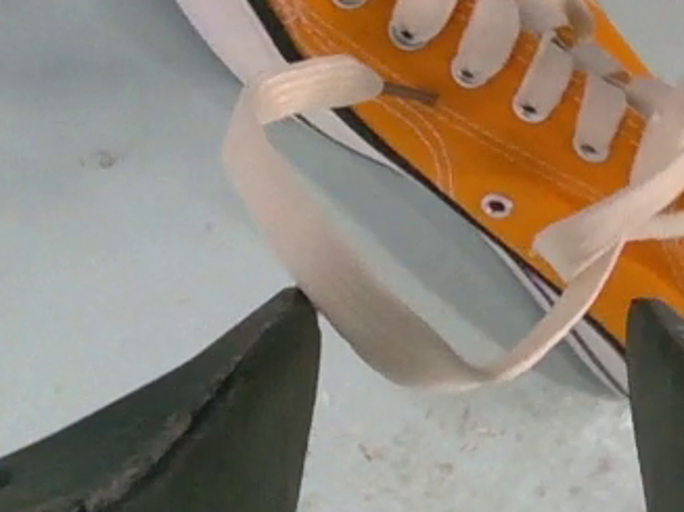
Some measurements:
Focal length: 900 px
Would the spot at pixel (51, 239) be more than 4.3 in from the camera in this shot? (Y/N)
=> Y.
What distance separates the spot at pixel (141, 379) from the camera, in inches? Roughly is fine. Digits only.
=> 9
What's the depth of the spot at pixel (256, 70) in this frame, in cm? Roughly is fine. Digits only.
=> 21
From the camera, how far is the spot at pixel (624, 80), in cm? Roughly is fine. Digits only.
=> 21
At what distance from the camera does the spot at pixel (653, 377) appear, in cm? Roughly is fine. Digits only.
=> 13
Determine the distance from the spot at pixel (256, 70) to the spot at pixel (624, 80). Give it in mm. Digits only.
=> 87
